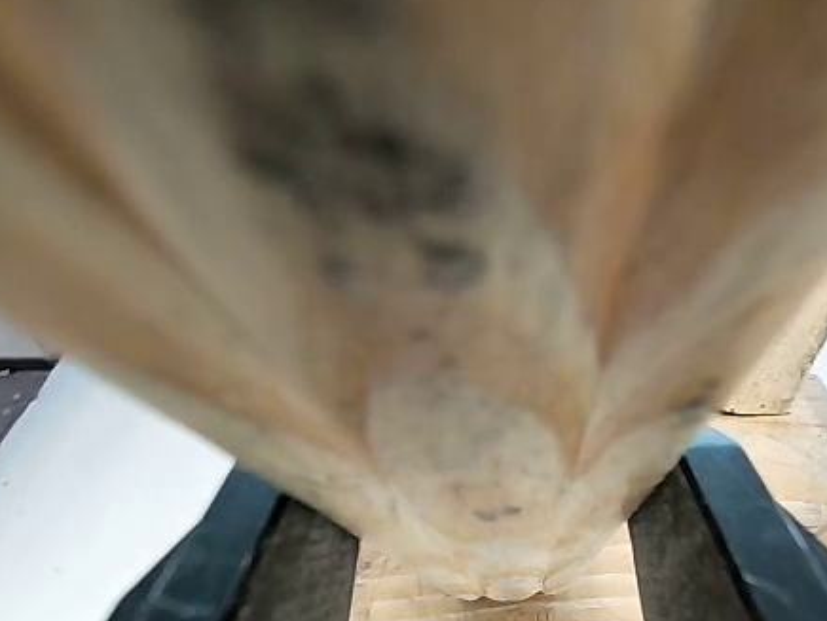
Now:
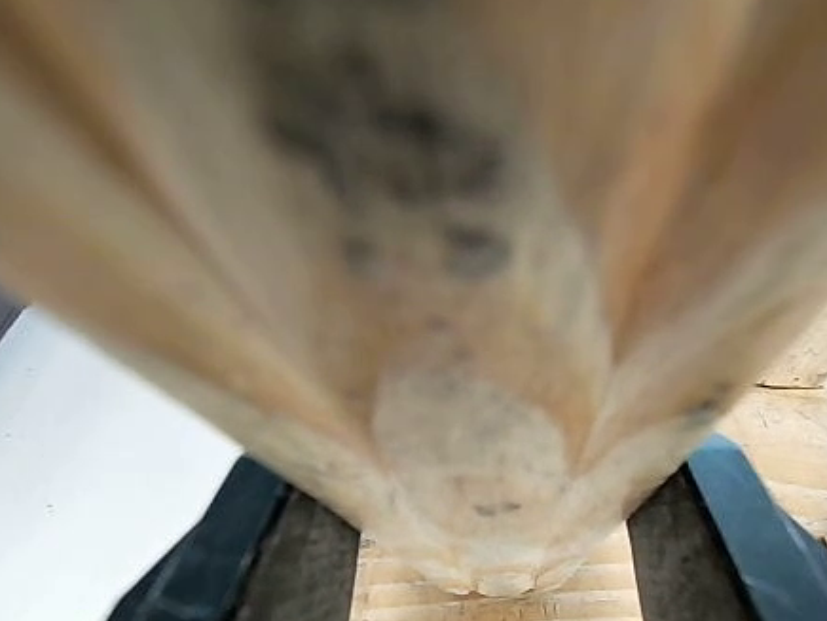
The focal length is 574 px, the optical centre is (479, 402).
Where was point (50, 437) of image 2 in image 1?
[58, 510]
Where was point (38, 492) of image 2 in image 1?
[47, 560]
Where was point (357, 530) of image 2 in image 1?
on the gripper
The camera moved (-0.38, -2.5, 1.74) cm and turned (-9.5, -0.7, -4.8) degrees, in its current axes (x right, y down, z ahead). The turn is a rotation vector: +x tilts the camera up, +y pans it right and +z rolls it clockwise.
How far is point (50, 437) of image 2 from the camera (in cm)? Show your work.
In image 1: (58, 510)
Lens distortion: small
Without the rotation = (58, 510) rotated by (9.5, 0.7, 4.8) degrees = (70, 379)
Disparity in y = 379 - 437 = -58 px
Pixels from centre = 379 - 402 = -23 px
Depth = (focal length * move down - pixels from centre * move ahead) / disparity = (574 * (-2.5) - (-23) * 1.74) / (-58) = (-1435 - (-40.02)) / (-58) = -1394.98 / (-58) = 24.1 cm
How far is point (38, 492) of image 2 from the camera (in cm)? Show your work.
In image 1: (47, 560)
Lens distortion: small
Without the rotation = (47, 560) rotated by (9.5, 0.7, 4.8) degrees = (61, 426)
Disparity in y = 426 - 492 = -66 px
Pixels from centre = 426 - 402 = 24 px
Depth = (focal length * move down - pixels from centre * move ahead) / disparity = (574 * (-2.5) - 24 * 1.74) / (-66) = (-1435 - 41.76) / (-66) = -1476.76 / (-66) = 22.4 cm
